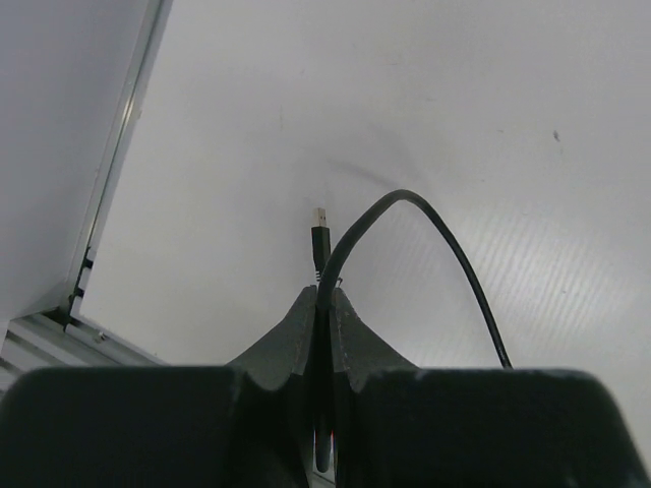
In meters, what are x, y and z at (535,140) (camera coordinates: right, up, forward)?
(0.132, 0.070, 0.253)

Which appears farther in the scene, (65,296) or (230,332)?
(65,296)

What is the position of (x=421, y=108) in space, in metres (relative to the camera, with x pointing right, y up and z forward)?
(0.063, 0.095, 0.267)

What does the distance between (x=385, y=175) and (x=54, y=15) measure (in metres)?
0.27

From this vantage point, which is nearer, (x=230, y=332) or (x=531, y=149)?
(x=531, y=149)

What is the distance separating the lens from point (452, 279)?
272 mm

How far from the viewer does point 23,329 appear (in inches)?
14.31

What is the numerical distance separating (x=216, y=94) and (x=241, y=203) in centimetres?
8.5

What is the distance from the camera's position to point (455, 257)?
27.0 centimetres

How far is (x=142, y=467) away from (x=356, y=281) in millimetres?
260

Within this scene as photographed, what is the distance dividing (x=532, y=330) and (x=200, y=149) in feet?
0.89

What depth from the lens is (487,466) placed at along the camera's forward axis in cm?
2.9

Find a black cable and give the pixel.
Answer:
(400, 194)

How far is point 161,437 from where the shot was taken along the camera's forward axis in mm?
31

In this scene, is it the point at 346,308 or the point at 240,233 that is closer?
the point at 346,308

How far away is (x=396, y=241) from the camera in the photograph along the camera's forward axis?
0.913ft

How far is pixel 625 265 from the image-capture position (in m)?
0.25

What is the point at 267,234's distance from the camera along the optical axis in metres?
0.30
